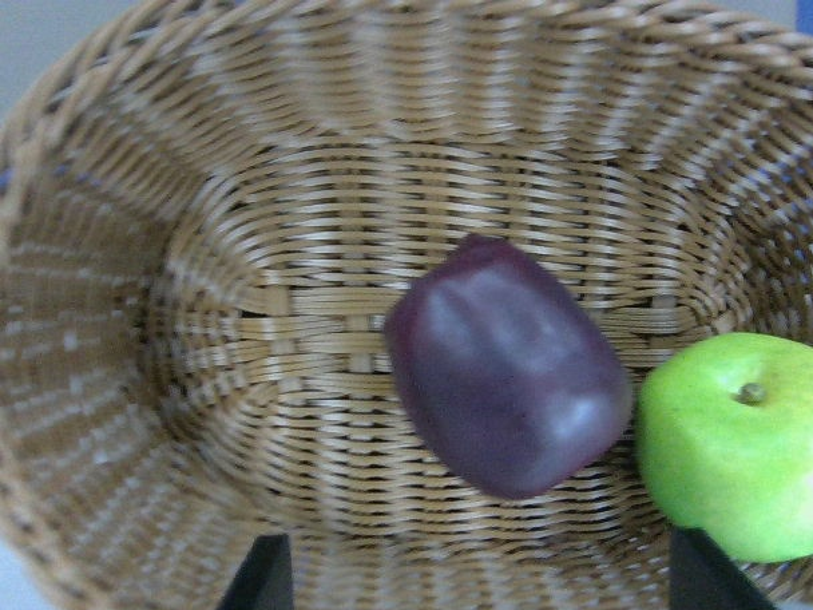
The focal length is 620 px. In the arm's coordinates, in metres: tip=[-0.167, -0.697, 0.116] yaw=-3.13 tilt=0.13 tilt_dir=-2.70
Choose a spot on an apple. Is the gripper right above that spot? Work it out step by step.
Apple: at (746, 424)
Where the gripper would land: (447, 480)
Error right in the picture ≈ 0.102 m
Error up in the picture ≈ 0.016 m
Picture right, in the arm's axes = (cos(yaw), sin(yaw)) = (cos(-3.13), sin(-3.13)) = (-1.000, -0.012)
Picture up, in the arm's axes = (-sin(yaw), cos(yaw)) = (0.012, -1.000)
Move = error right × picture right + error up × picture up = 0.102 × (-1.000, -0.012) + 0.016 × (0.012, -1.000) = (-0.102, -0.017) m
Goal = tip + move = (-0.167, -0.697) + (-0.102, -0.017) = (-0.269, -0.714) m
Length of the move = √((-0.102)² + (-0.017)²) = 0.103 m
Lined up (within 0.02 m)? 0.103 ≥ 0.02, so no
